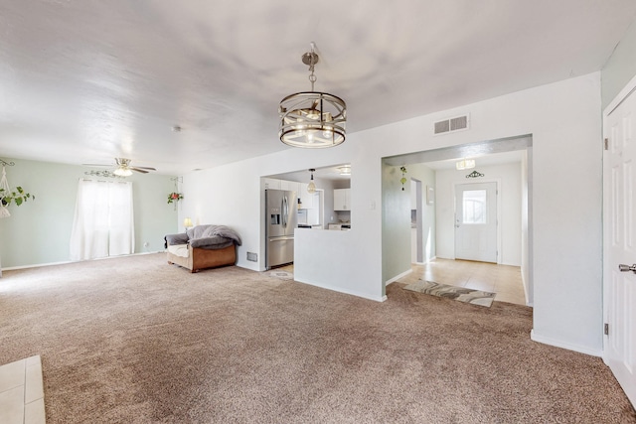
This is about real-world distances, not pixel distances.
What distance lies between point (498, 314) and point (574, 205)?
5.22 feet

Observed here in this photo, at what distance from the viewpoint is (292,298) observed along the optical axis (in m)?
3.88

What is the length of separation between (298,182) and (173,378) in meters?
5.41

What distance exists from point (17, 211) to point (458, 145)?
29.6ft

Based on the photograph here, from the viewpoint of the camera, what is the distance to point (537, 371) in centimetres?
206

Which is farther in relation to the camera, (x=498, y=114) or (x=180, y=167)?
(x=180, y=167)

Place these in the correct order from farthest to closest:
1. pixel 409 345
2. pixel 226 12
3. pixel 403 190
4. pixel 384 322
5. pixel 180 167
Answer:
pixel 180 167 → pixel 403 190 → pixel 384 322 → pixel 409 345 → pixel 226 12

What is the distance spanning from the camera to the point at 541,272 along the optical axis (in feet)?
8.29

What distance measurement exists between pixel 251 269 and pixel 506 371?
478 centimetres

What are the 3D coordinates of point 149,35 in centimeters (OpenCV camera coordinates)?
(-117, -123, 178)

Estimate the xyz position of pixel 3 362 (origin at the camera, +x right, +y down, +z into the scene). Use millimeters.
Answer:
(-2770, 1331, 2266)

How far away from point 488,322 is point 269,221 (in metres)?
4.22

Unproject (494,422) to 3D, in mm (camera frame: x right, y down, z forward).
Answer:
(1081, 1291, 1576)

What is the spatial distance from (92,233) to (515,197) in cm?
1069

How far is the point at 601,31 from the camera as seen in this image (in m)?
1.77

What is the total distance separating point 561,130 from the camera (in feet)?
7.89

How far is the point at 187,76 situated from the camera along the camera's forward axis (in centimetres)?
235

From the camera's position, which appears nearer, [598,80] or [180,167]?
[598,80]

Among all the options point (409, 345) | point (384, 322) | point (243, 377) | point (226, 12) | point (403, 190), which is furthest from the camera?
point (403, 190)

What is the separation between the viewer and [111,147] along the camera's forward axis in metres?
4.77

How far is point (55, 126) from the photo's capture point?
144 inches

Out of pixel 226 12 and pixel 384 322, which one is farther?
pixel 384 322

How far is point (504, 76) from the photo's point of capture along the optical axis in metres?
2.36
